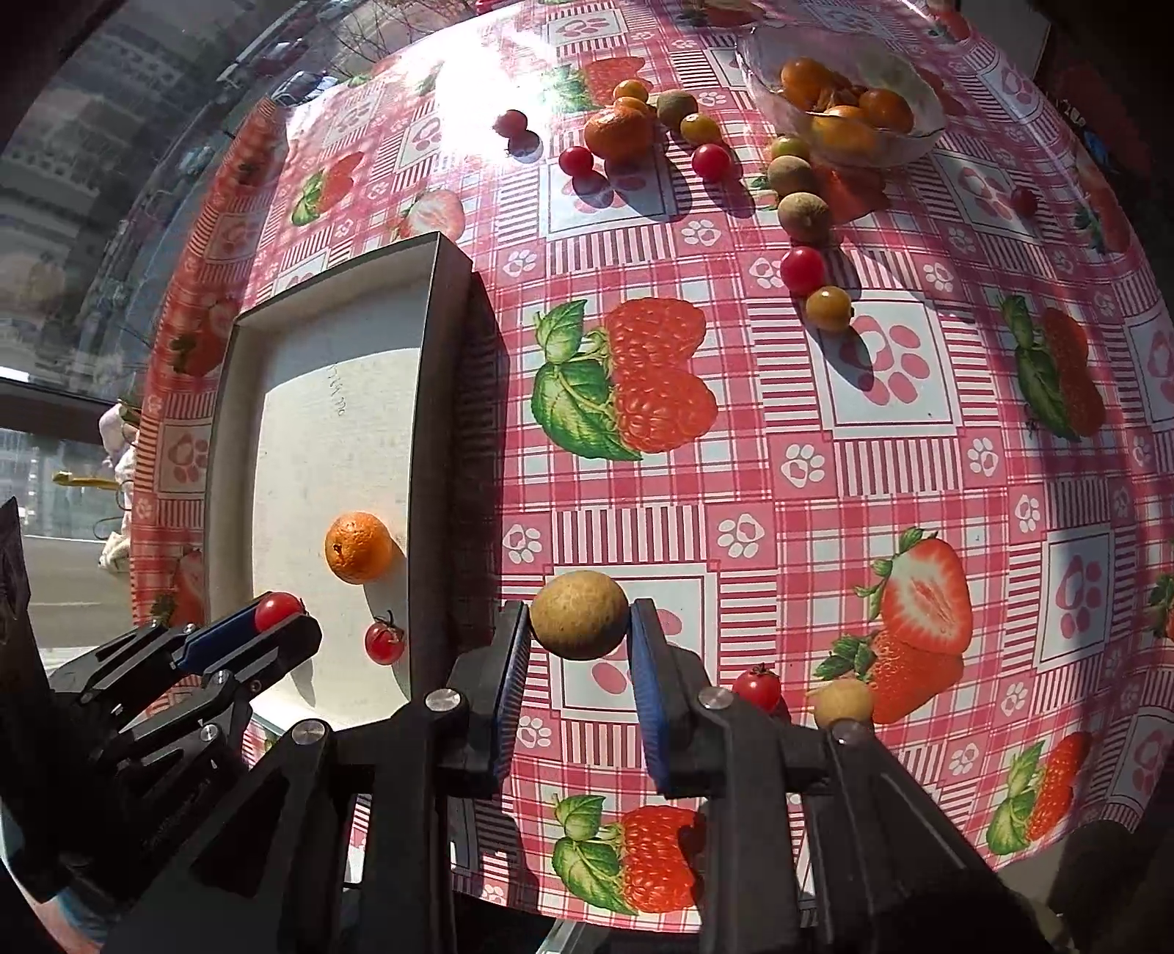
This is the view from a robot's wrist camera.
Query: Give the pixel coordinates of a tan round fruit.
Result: 578,616
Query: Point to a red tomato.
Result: 757,685
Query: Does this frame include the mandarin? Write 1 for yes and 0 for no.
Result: 1
